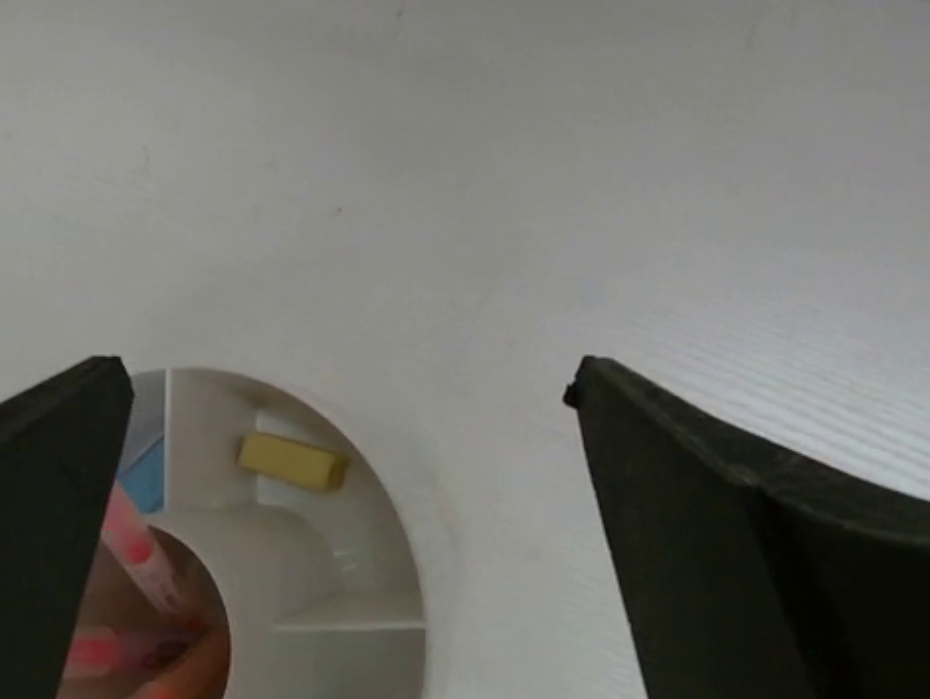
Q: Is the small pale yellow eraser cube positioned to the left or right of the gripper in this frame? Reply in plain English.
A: With respect to the fingers, the small pale yellow eraser cube is located on the left.
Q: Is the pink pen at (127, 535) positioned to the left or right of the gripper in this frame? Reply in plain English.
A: With respect to the fingers, the pink pen at (127, 535) is located on the left.
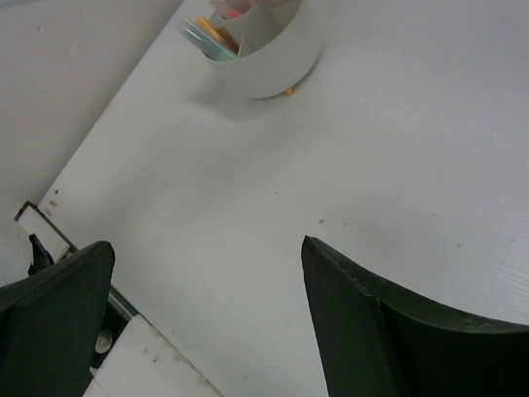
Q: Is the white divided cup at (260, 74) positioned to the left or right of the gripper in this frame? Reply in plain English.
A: With respect to the fingers, the white divided cup at (260, 74) is located on the right.
